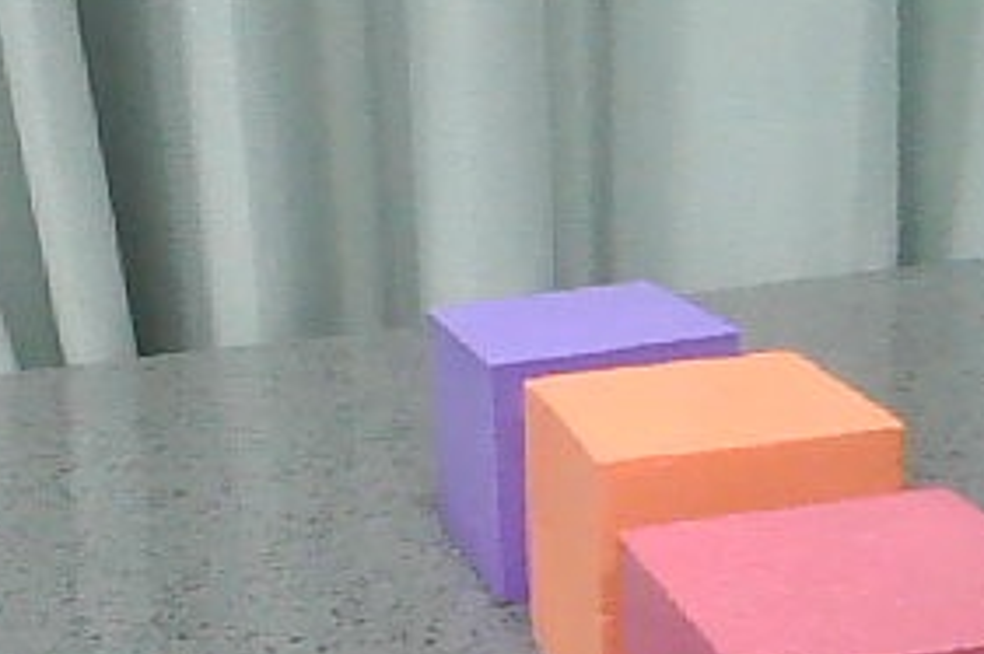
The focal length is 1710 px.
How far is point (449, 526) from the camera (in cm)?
44.9
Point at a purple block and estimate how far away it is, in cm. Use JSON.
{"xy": [488, 344], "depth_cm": 40.3}
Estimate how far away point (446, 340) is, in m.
0.421
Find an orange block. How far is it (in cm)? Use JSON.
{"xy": [698, 435], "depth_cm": 32.1}
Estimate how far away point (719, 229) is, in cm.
67.5
